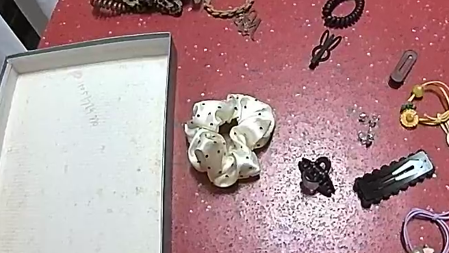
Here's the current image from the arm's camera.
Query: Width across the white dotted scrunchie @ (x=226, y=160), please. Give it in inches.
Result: To grasp the white dotted scrunchie @ (x=226, y=160), the gripper must open about 2.9 in.
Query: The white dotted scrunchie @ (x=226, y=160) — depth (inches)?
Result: The z-distance from the camera to the white dotted scrunchie @ (x=226, y=160) is 14.6 in.
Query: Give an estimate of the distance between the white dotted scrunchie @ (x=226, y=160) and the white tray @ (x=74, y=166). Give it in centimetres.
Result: Straight-line distance, the white dotted scrunchie @ (x=226, y=160) to the white tray @ (x=74, y=166): 16.3 cm.
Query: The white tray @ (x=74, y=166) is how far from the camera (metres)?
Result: The estimated depth of the white tray @ (x=74, y=166) from the camera is 0.407 m.
